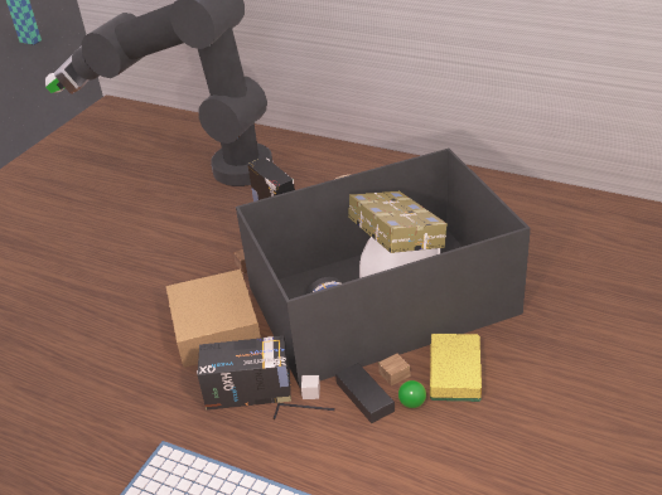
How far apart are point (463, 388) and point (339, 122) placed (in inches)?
31.02

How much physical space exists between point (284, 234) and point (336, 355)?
261 mm

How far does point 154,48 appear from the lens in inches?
64.74

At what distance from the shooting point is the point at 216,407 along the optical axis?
123.4 centimetres

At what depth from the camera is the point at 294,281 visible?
1456 millimetres

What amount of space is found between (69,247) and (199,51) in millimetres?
443

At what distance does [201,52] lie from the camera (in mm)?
1586

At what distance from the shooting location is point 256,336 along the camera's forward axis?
1.315 meters

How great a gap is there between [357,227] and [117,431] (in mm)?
528

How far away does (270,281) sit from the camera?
4.057ft

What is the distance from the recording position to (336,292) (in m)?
1.179

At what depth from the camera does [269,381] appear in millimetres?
1209

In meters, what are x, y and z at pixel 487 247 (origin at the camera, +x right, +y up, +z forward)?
(0.228, 0.000, 1.238)

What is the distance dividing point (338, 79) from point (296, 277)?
492mm

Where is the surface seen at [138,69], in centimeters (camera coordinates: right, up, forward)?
(-45.4, 41.8, 200.0)

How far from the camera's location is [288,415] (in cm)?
121.7

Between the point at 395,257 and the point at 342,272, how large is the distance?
0.338 feet

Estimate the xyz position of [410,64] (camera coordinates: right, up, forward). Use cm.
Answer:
(15.3, 35.2, 164.6)
